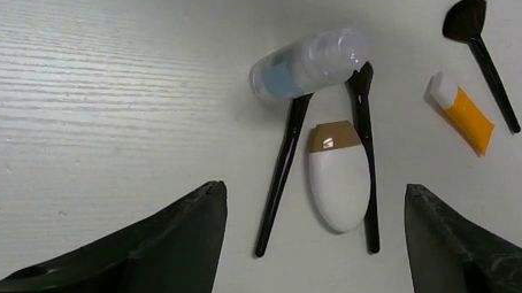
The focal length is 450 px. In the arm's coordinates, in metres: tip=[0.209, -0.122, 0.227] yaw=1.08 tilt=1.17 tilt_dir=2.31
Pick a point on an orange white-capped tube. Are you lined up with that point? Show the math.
Orange white-capped tube: pixel (477, 129)
Where the gripper would land, going straight down: (137, 206)
Gap right in the image ≈ 0.370 m
Gap up in the image ≈ 0.097 m
Image right, in the arm's axes = (cos(yaw), sin(yaw)) = (cos(1.08), sin(1.08)) = (0.471, 0.882)
Image up, in the arm's axes = (-sin(yaw), cos(yaw)) = (-0.882, 0.471)
Move = gap right × image right + gap up × image up = 0.370 × (0.471, 0.882) + 0.097 × (-0.882, 0.471) = (0.089, 0.372) m
New position = tip + move = (0.209, -0.122) + (0.089, 0.372) = (0.298, 0.250) m
Distance to move = √(0.089² + 0.372²) = 0.382 m
Lined up (within 0.02 m)? 0.382 ≥ 0.02, so no
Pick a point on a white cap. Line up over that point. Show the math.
White cap: pixel (444, 89)
Where the gripper would land, going straight down: (137, 206)
Gap right in the image ≈ 0.305 m
Gap up in the image ≈ 0.134 m
Image right, in the arm's axes = (cos(yaw), sin(yaw)) = (cos(1.08), sin(1.08)) = (0.471, 0.882)
Image up, in the arm's axes = (-sin(yaw), cos(yaw)) = (-0.882, 0.471)
Move = gap right × image right + gap up × image up = 0.305 × (0.471, 0.882) + 0.134 × (-0.882, 0.471) = (0.025, 0.332) m
New position = tip + move = (0.209, -0.122) + (0.025, 0.332) = (0.234, 0.210) m
Distance to move = √(0.025² + 0.332²) = 0.333 m
Lined up to begin with (within 0.02 m)? 0.333 ≥ 0.02, so no
